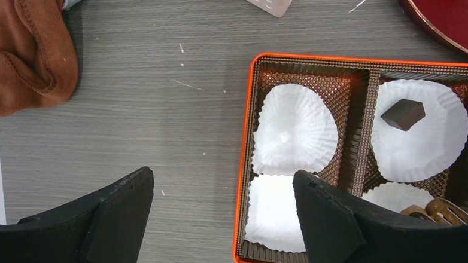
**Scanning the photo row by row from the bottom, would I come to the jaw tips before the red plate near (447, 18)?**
yes

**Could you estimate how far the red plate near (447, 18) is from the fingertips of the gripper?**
~27.0 centimetres

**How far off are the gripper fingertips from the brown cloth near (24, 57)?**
~29.1 centimetres

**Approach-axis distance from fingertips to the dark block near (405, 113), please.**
~9.1 centimetres

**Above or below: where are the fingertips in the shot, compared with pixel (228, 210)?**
above

